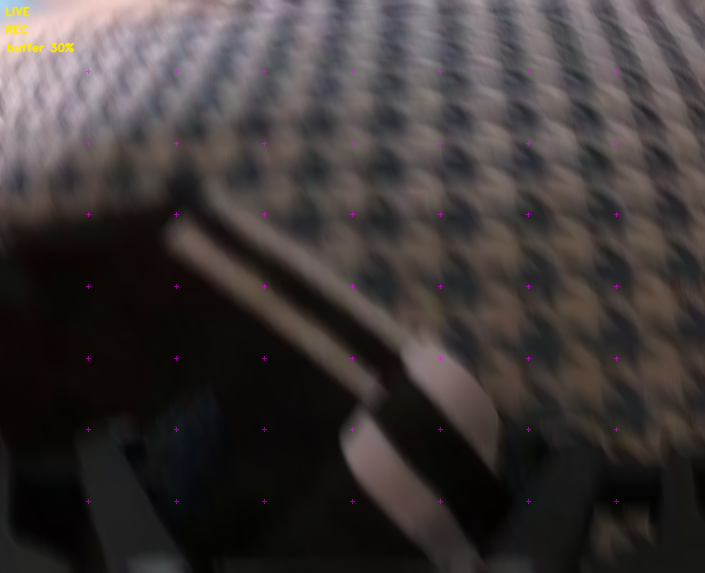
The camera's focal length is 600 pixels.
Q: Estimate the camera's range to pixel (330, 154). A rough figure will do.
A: About 8 inches.
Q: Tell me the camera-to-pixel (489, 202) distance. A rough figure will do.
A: About 7 inches.
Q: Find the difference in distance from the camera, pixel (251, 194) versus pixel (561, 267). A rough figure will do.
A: About 1 inch.
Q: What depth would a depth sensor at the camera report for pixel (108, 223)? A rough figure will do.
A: About 8 inches.
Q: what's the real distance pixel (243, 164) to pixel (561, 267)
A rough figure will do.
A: About 4 inches.
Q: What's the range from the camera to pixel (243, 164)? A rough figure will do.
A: About 8 inches.
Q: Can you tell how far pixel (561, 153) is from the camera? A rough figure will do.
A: About 8 inches.
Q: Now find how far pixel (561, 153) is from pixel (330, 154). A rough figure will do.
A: About 3 inches.
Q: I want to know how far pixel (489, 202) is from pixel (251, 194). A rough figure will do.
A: About 3 inches.
